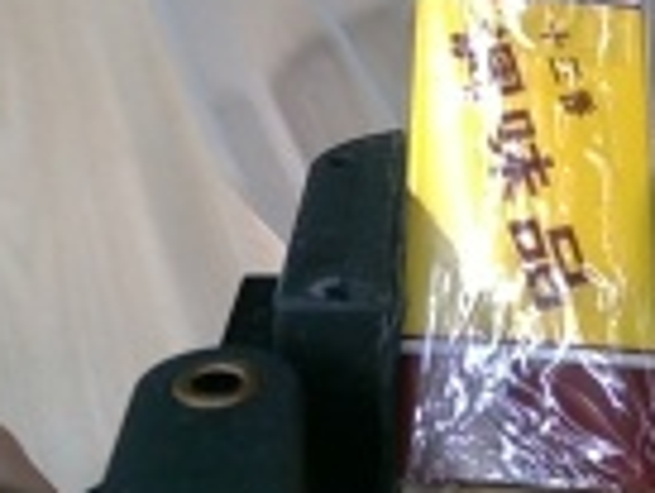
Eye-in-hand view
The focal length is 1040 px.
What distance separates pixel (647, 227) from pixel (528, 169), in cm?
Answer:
1.1 cm
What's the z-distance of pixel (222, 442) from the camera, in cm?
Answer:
6.5 cm
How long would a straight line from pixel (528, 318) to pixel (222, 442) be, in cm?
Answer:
2.8 cm
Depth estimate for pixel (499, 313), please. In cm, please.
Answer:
8.1 cm
